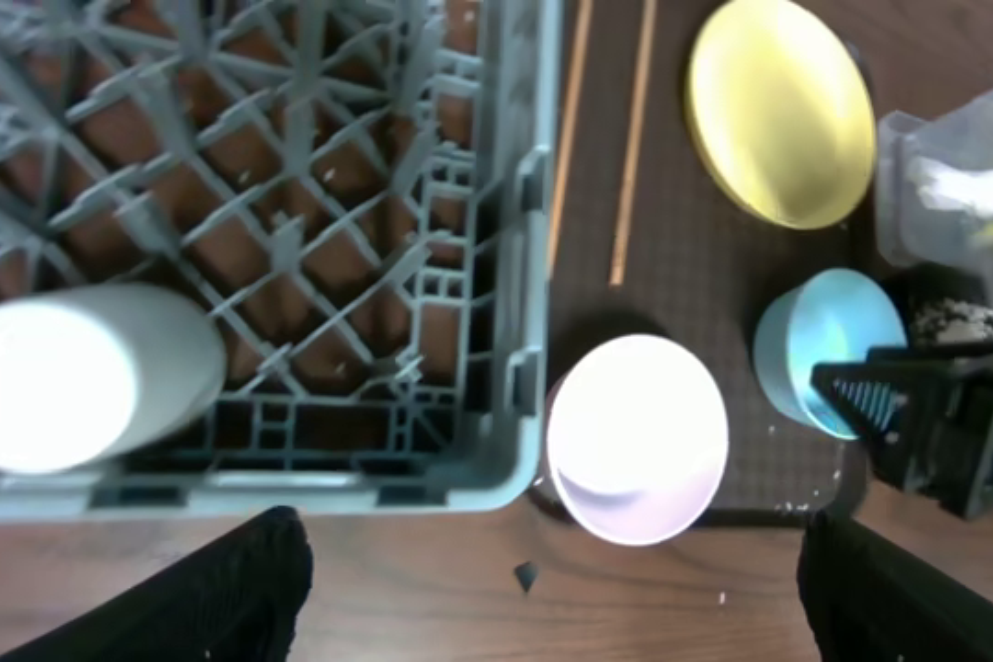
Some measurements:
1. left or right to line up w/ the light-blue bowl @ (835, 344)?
I'm going with right.
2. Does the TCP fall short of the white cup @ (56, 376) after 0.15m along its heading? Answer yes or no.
no
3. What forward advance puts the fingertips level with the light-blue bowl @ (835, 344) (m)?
Still 0.301m.
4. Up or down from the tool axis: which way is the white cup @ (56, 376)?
You'd move down.
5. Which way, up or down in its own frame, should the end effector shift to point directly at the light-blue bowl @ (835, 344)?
Go down.
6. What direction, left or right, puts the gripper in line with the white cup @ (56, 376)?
Going by the photo, left.
